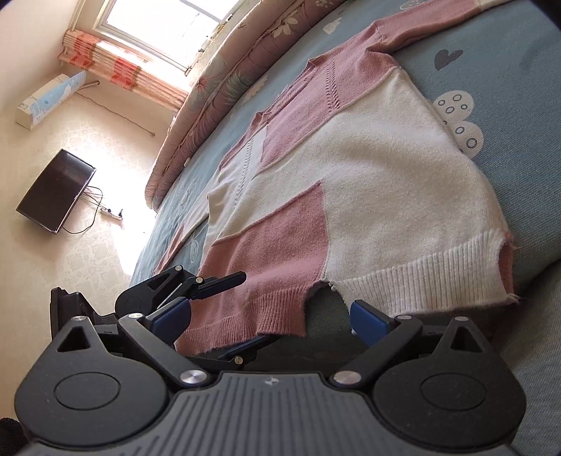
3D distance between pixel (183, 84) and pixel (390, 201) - 291.2 cm
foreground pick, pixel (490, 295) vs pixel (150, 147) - Pixel (490, 295)
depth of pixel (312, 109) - 36.8 cm
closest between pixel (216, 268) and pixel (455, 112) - Pixel (455, 112)
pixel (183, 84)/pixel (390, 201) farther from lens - Pixel (183, 84)
